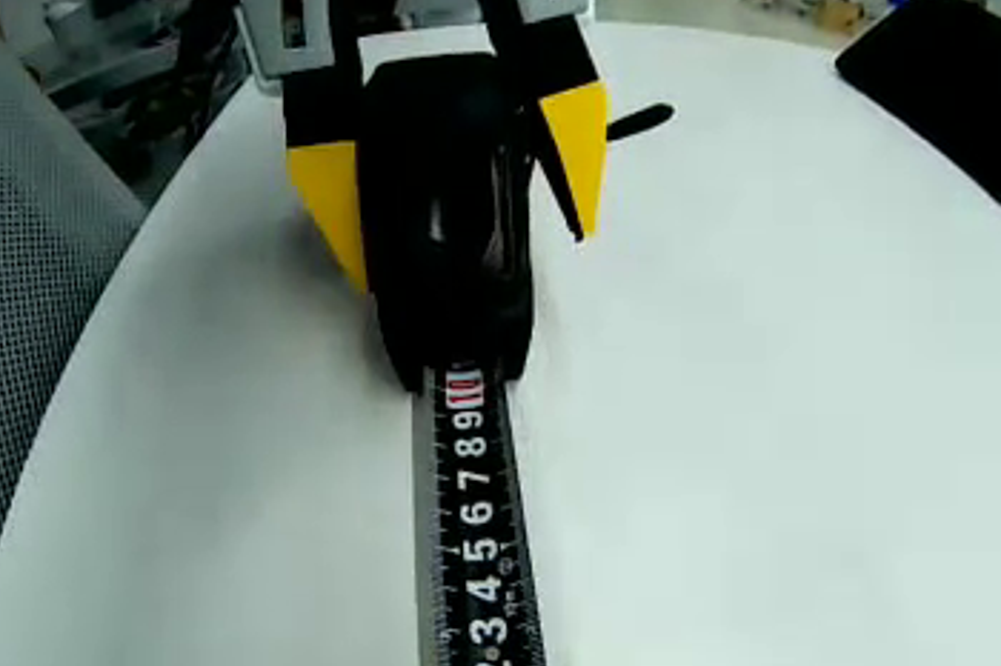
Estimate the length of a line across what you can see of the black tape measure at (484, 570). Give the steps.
True size ≈ 2.3 cm
Edge pixels: (429, 578), (528, 564)
Size in pixels = √((528 − 429)² + (578 − 564)²) = 100 px
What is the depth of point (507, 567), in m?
0.14
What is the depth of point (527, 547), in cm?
14.2
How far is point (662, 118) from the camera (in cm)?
30.4
